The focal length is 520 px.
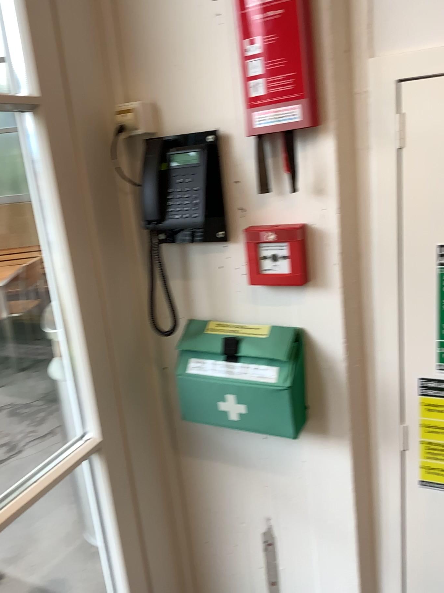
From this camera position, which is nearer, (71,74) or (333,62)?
(333,62)

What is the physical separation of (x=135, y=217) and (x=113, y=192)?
0.08 m

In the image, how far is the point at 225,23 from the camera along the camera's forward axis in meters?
1.10

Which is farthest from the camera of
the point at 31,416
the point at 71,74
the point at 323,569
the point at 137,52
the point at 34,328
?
the point at 31,416

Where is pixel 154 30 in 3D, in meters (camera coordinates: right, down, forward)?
(-0.15, -0.60, 1.17)

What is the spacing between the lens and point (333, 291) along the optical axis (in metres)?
1.16

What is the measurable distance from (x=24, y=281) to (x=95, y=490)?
0.65 meters

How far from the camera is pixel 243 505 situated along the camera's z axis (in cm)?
146

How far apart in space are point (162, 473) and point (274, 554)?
1.26ft

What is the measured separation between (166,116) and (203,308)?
18.6 inches

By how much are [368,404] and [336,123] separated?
25.7 inches

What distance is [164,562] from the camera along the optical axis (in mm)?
1528

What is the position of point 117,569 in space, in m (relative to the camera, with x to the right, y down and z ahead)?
(-0.28, 0.73, 1.42)

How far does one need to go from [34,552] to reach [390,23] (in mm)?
2082

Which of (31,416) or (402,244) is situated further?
(31,416)

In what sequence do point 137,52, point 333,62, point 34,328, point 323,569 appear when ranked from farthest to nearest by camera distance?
point 34,328 → point 323,569 → point 137,52 → point 333,62

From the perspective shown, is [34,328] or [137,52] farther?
[34,328]

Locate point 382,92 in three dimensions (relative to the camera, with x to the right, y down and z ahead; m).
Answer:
(0.32, -0.41, 1.04)

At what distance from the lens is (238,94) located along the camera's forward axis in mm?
1121

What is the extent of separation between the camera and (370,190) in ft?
3.63

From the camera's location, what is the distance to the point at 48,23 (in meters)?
1.07

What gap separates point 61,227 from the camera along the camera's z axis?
1141 mm

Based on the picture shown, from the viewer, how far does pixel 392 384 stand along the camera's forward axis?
121 cm
